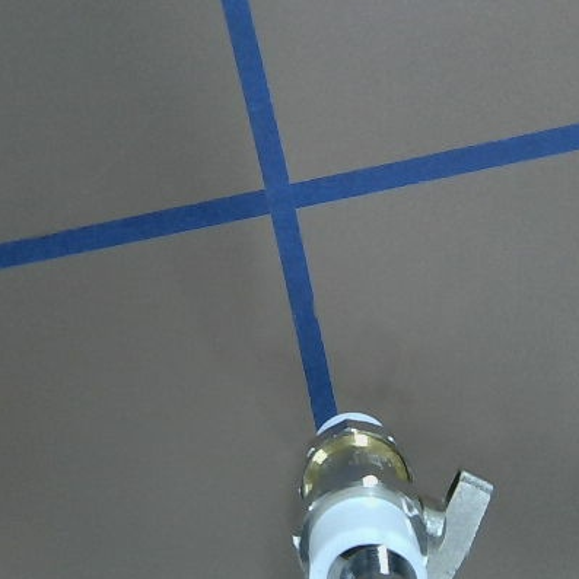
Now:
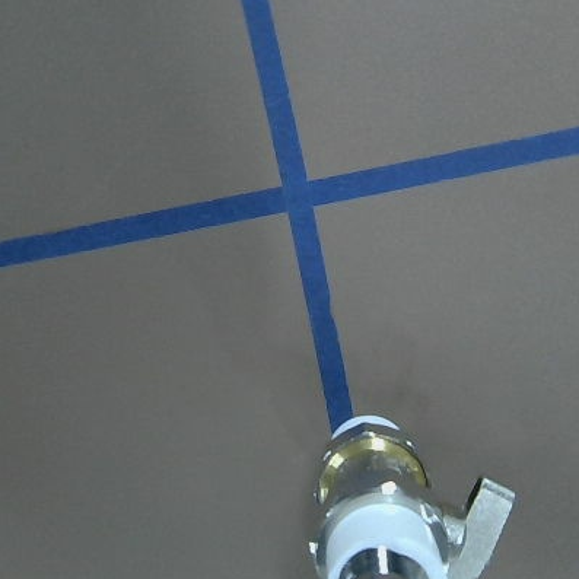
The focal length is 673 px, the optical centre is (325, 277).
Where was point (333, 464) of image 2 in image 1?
[317, 460]
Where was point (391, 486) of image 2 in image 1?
[372, 479]
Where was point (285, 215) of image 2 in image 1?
[268, 217]
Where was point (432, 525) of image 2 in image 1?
[412, 518]
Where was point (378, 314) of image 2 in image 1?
[360, 313]
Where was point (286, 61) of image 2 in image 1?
[267, 67]
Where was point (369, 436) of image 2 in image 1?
[352, 433]
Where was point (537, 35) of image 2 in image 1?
[511, 40]
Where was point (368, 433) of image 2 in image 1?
[350, 430]
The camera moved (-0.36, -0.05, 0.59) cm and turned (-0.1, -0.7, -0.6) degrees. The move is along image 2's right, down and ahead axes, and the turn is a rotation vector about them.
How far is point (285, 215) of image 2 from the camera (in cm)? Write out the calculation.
In image 1: (268, 217)
Lens distortion: small
Corrected for the turn = (268, 217) rotated by (0.1, 0.7, 0.6) degrees = (277, 215)
Disparity in x = 277 − 285 = -8 px, too small to triangulate
Depth ≈ 26.0 cm
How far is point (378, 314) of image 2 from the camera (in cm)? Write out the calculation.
In image 1: (360, 313)
Lens distortion: small
Corrected for the turn = (360, 313) rotated by (0.1, 0.7, 0.6) degrees = (368, 312)
Disparity in x = 368 − 378 = -10 px
Pixels from centre = 368 − 325 = 43 px
Depth = (focal length × move right − pixels from centre × move ahead) / disparity = (673 × (-0.36) − 43 × 0.59) / (-10) = (-242.28 − 25.37) / (-10) = -267.65 / (-10) = 26.8 cm
